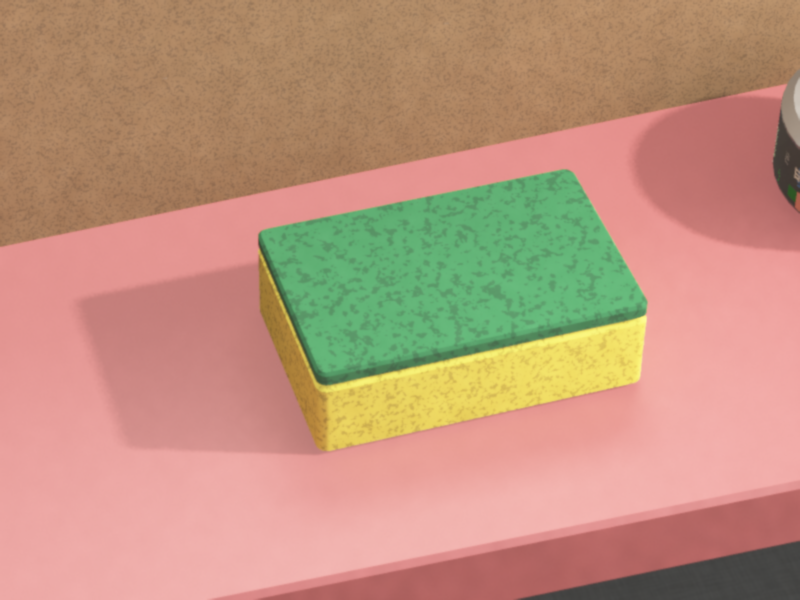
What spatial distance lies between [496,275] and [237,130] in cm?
12.0

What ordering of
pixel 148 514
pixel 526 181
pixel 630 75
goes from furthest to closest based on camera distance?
1. pixel 630 75
2. pixel 526 181
3. pixel 148 514

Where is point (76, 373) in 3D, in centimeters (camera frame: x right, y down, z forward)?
(-10.9, 2.5, 88.0)

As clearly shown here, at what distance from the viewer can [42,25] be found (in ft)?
2.85

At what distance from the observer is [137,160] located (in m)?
0.92

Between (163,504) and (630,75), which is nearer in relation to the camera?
(163,504)

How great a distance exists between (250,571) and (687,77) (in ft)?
0.92

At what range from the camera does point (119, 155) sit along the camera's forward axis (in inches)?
36.05

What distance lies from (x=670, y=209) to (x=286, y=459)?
0.18 m

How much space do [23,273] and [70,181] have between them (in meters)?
0.04

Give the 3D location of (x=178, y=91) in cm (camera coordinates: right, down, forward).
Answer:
(-7.7, -7.2, 90.5)

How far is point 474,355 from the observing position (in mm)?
846

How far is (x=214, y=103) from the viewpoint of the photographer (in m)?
0.91

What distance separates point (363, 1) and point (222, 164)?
0.08m

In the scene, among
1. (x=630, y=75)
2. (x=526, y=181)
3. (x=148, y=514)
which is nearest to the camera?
(x=148, y=514)

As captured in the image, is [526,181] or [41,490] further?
[526,181]

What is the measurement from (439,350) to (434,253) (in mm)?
46

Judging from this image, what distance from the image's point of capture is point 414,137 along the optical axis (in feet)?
3.14

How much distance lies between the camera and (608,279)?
2.834 feet

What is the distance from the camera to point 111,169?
3.014ft

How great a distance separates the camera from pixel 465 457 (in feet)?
2.80

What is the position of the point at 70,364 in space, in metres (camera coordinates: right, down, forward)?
(-0.111, 0.022, 0.883)
